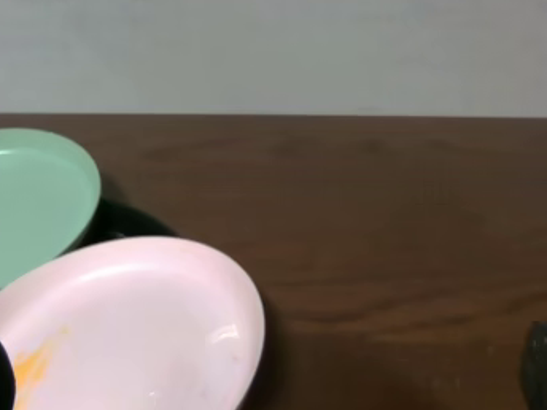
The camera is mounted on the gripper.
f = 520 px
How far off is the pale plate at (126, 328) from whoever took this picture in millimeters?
301 millimetres

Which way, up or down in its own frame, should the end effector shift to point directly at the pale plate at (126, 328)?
down

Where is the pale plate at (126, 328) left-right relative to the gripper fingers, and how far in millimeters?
74 millimetres left

